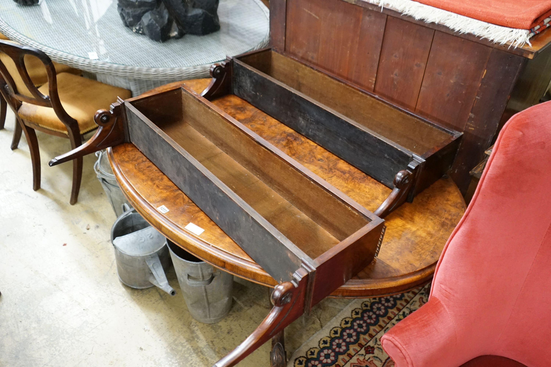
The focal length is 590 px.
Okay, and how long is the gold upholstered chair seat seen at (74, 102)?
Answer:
That's around 0.50 m.
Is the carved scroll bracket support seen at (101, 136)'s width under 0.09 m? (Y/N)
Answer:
N.
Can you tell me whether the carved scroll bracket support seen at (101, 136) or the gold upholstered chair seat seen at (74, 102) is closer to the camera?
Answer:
The carved scroll bracket support is closest.
